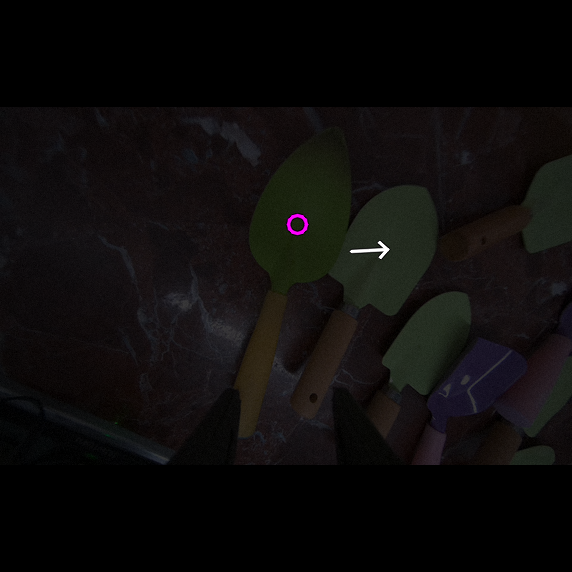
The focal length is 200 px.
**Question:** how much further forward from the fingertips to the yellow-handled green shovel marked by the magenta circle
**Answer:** About 4 inches, forward only.

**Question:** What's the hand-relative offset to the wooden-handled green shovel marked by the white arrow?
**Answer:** The move is 3 inches right, 1 inch up and 4 inches forward.

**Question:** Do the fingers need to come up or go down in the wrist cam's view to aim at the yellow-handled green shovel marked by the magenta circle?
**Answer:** Up in the wrist-cam view.

